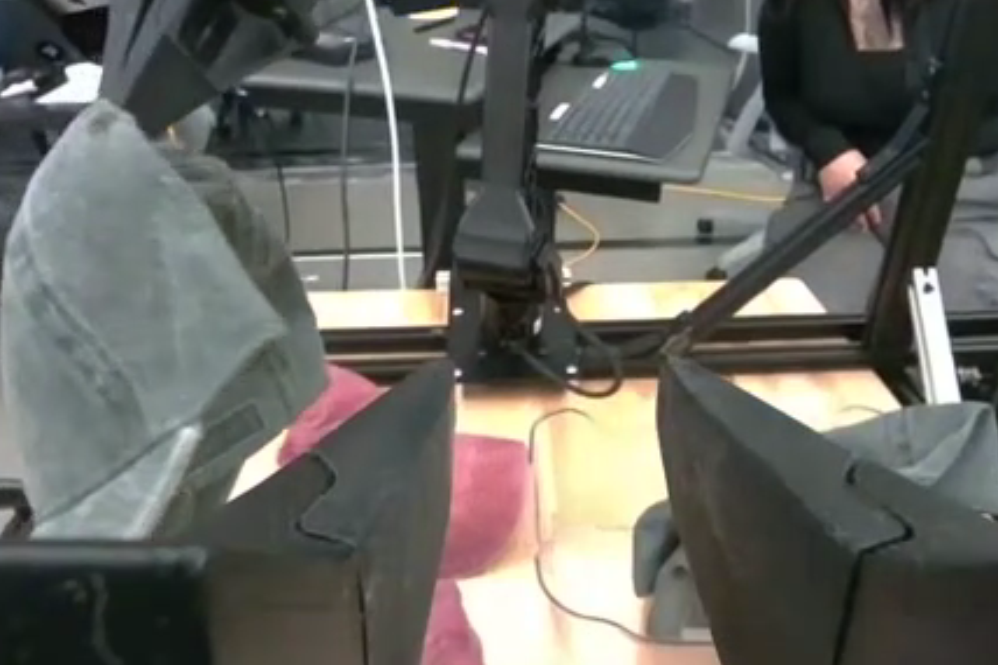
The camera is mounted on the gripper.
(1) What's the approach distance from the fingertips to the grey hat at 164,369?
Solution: about 83 mm
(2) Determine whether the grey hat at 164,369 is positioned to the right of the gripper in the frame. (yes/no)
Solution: no
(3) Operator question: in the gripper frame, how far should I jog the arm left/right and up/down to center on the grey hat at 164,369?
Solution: left: 99 mm, down: 42 mm
